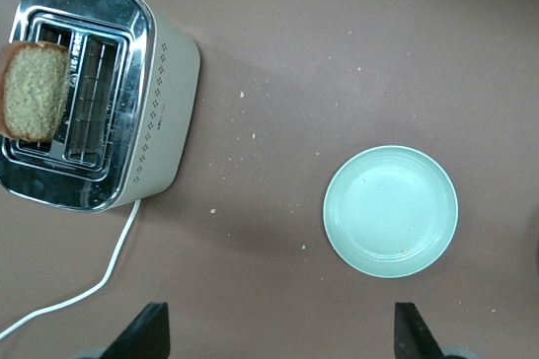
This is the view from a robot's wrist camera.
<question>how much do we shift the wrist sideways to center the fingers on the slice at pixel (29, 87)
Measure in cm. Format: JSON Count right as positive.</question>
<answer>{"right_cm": -27.4}</answer>
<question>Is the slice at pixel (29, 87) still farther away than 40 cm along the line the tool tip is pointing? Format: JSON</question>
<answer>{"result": false}</answer>
